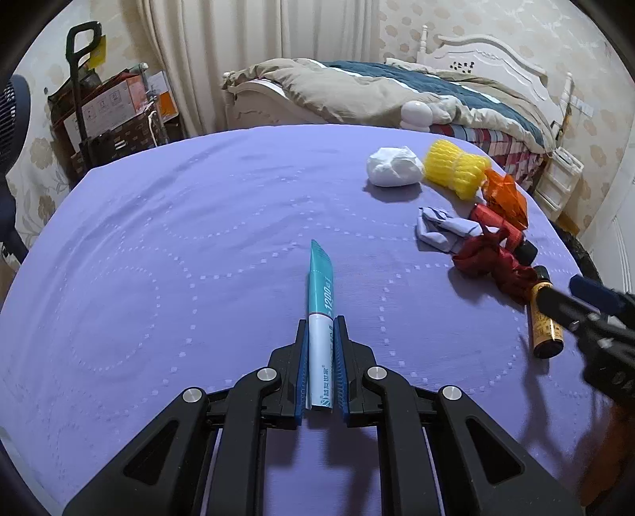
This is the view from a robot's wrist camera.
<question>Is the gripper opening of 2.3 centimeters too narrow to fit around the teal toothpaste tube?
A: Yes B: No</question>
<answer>B</answer>
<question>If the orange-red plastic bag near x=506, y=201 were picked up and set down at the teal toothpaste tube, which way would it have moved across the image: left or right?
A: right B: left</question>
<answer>B</answer>
